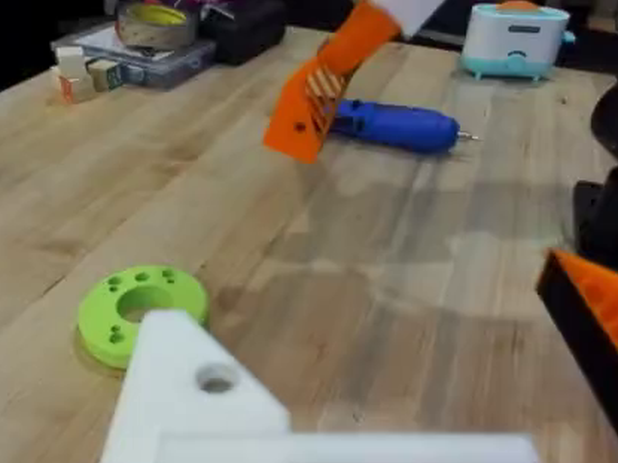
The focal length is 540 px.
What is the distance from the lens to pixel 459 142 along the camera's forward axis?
0.640 metres

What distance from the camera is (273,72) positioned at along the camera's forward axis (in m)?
0.796

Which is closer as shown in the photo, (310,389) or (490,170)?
(310,389)

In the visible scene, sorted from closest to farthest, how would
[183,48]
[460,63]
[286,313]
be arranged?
[286,313] → [183,48] → [460,63]

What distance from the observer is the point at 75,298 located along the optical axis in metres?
0.396

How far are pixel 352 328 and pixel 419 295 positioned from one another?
0.218 feet

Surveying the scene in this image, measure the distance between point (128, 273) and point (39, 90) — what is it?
438 mm

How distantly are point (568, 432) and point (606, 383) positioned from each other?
0.234m

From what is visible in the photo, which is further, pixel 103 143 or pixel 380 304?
pixel 103 143

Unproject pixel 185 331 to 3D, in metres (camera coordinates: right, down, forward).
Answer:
(-0.032, 0.026, 0.137)

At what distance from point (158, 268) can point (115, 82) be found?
412 millimetres

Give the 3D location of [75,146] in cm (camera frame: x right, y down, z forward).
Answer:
(-25.5, -9.2, 58.5)

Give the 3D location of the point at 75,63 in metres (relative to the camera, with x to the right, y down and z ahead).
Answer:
(-0.284, -0.204, 0.653)

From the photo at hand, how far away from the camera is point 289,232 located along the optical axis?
47.8 centimetres

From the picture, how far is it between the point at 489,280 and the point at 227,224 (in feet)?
0.747

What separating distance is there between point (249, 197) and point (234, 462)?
428 millimetres

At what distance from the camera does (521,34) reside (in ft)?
2.512

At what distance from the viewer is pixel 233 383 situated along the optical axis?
12.5 centimetres

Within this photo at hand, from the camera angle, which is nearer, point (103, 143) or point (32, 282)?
point (32, 282)

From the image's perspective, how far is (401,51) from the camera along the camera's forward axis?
0.901 m

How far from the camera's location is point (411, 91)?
76.3 cm

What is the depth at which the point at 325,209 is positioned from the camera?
0.512m

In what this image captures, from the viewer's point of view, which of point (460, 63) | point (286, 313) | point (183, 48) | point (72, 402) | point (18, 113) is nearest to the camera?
point (72, 402)
